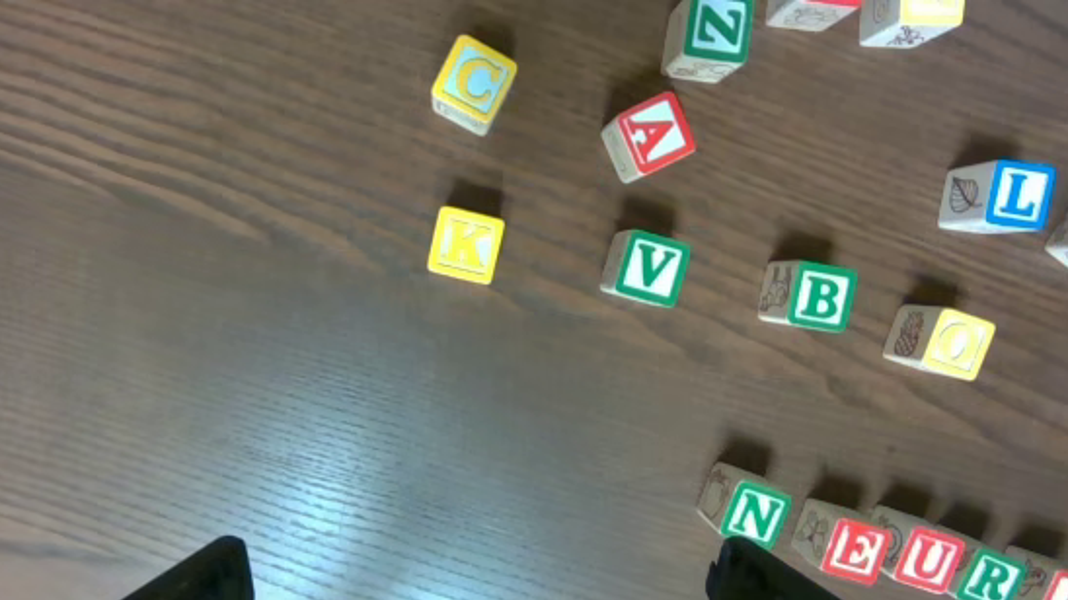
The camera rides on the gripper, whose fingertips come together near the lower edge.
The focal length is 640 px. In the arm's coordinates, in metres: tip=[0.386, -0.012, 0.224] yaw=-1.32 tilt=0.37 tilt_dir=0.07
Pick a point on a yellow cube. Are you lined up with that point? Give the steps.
Yellow cube: at (468, 232)
Where the gripper would land: (443, 374)
Offset right in the image ≈ 0.010 m
Offset up in the image ≈ 0.069 m
Image right, in the arm's axes = (cos(yaw), sin(yaw)) = (cos(-1.32), sin(-1.32)) = (0.248, -0.969)
Image up, in the arm's axes = (-sin(yaw), cos(yaw)) = (0.969, 0.248)
Move = offset right × image right + offset up × image up = 0.010 × (0.248, -0.969) + 0.069 × (0.969, 0.248) = (0.069, 0.007) m
Goal = tip + move = (0.386, -0.012) + (0.069, 0.007) = (0.455, -0.005) m
Length of the move = √(0.069² + 0.007²) = 0.069 m
Lined up (within 0.02 m)? 0.069 ≥ 0.02, so no
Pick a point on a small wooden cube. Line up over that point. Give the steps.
Small wooden cube: at (942, 337)
Where the gripper would land: (443, 374)
Offset right in the image ≈ 0.241 m
Offset up in the image ≈ 0.021 m
Image right, in the arm's axes = (cos(yaw), sin(yaw)) = (cos(-1.32), sin(-1.32)) = (0.248, -0.969)
Image up, in the arm's axes = (-sin(yaw), cos(yaw)) = (0.969, 0.248)
Move = offset right × image right + offset up × image up = 0.241 × (0.248, -0.969) + 0.021 × (0.969, 0.248) = (0.080, -0.228) m
Goal = tip + move = (0.386, -0.012) + (0.080, -0.228) = (0.466, -0.240) m
Length of the move = √(0.080² + (-0.228)²) = 0.242 m
Lined up to begin with (within 0.02 m)? 0.242 ≥ 0.02, so no
